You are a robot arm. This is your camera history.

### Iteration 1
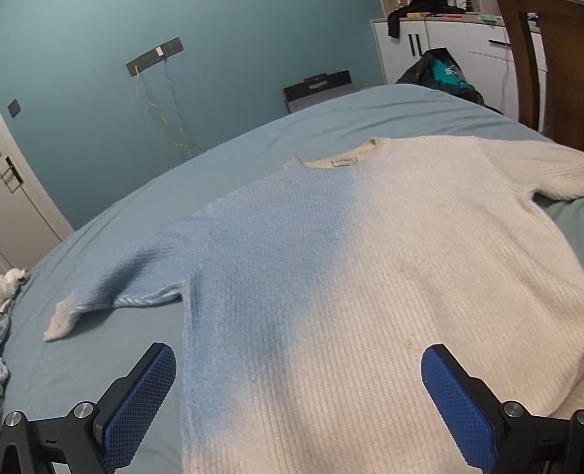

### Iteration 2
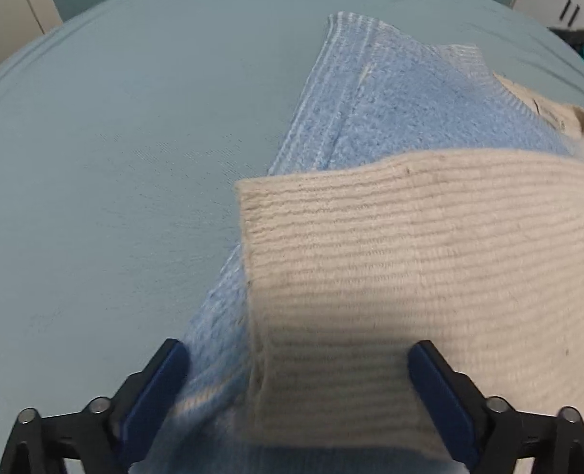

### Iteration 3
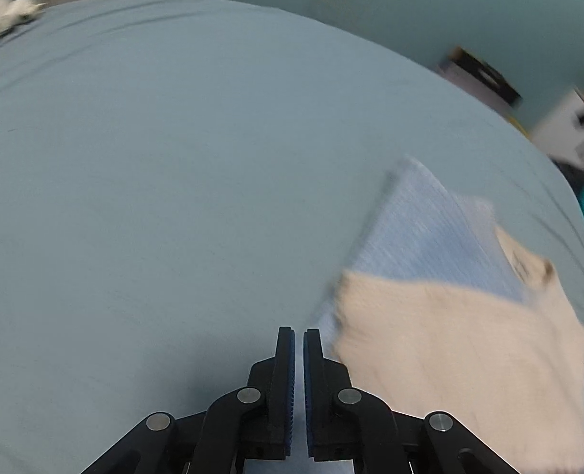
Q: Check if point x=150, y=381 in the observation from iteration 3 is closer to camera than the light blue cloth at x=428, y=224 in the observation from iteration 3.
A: yes
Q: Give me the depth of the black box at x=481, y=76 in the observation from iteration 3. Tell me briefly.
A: Depth: 45.0 inches.
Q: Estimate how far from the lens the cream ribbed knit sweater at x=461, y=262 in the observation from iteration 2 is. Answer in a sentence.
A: It's about 5.5 inches away.
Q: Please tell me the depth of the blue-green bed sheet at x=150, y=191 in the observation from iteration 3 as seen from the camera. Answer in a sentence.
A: Its depth is about 10.1 inches.
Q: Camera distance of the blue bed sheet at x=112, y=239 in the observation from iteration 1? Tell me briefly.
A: Depth: 29.1 inches.
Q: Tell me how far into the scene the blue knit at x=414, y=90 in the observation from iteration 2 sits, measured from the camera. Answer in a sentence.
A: It's roughly 7.7 inches from the lens.
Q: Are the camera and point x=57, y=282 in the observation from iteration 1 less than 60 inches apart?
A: yes
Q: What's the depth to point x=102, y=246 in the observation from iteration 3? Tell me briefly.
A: Roughly 8.7 inches.
